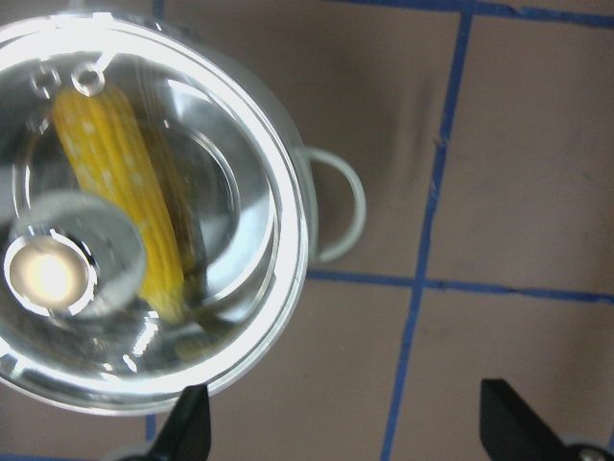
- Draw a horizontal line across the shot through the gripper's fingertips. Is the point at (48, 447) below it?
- yes
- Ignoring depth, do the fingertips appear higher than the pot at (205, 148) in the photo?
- no
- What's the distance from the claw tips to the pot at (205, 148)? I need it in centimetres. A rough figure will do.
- approximately 23 centimetres
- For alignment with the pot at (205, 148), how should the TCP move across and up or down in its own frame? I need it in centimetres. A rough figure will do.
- left 9 centimetres, up 10 centimetres
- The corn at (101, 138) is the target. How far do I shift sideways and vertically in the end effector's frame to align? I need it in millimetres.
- left 148 millimetres, up 102 millimetres
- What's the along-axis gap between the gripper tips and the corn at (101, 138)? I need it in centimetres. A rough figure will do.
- approximately 14 centimetres
